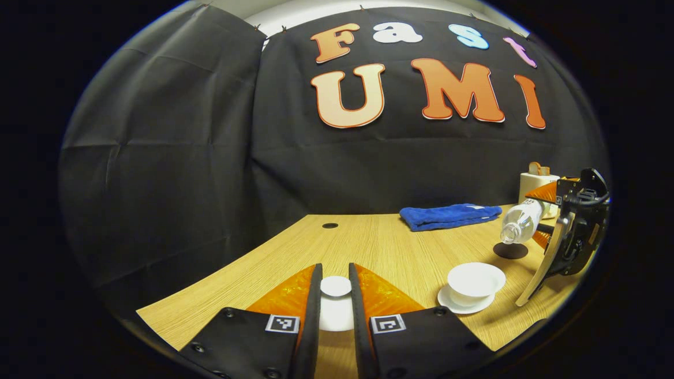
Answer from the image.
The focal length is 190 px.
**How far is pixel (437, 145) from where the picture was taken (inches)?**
Approximately 24 inches.

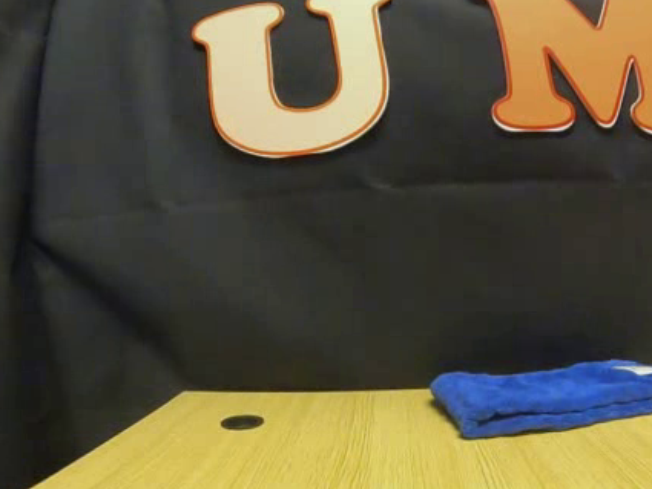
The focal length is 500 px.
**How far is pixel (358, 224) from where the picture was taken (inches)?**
Approximately 27 inches.

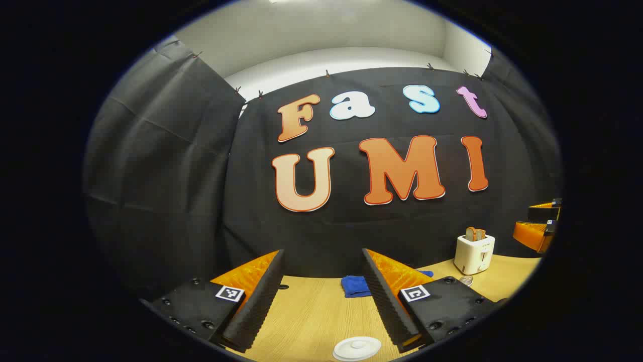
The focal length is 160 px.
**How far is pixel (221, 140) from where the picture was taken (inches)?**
Approximately 31 inches.

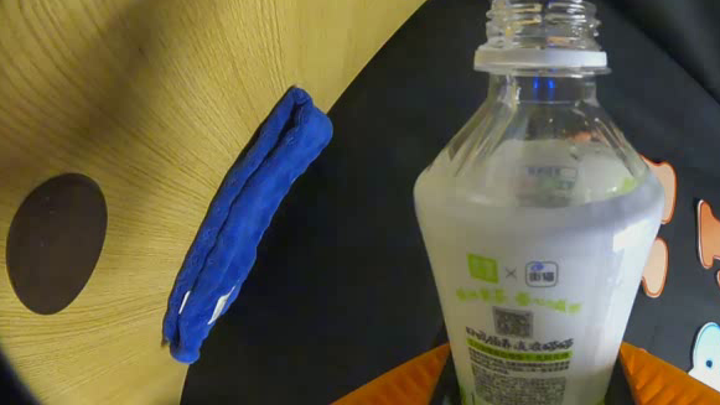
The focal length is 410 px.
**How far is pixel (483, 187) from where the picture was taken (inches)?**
Approximately 3 inches.

